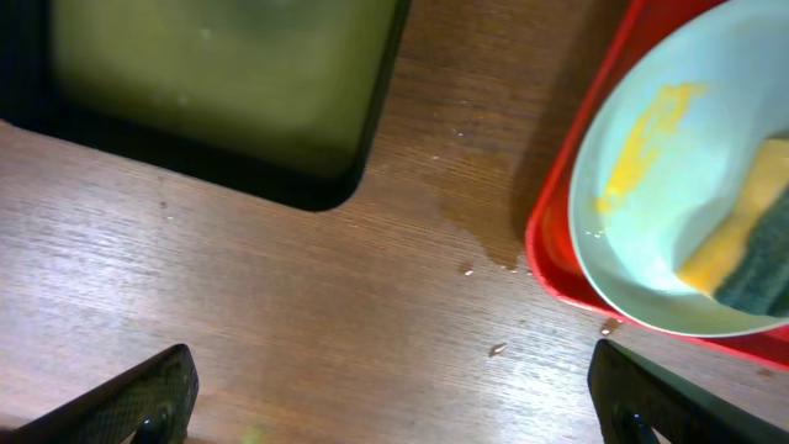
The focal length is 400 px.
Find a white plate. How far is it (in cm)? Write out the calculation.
Location: (721, 59)
Edges: (679, 30), (679, 333)
Apparent span = 333 - 30 = 303 px
Actual span ≈ 17.0 cm
Distance from the camera = focal length * actual span / apparent span = 400 * 17.0 / 303 = 22.4 cm
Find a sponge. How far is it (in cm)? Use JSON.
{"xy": [735, 269], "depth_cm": 21.8}
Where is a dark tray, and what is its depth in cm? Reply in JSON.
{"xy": [37, 109], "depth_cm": 20.6}
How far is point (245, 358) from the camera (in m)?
0.284
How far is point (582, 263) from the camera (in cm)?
22.3
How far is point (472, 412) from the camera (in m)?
0.296
